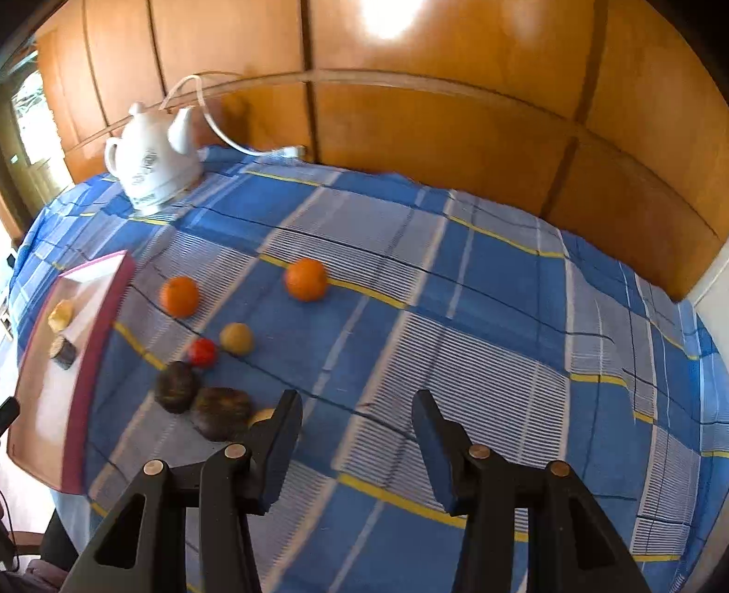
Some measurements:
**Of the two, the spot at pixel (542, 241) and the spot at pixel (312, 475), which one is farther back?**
The spot at pixel (542, 241).

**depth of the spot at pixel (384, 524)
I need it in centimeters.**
14.5 cm.

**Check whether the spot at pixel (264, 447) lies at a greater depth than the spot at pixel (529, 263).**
Nope.

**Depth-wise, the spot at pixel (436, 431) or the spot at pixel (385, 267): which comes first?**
The spot at pixel (436, 431).

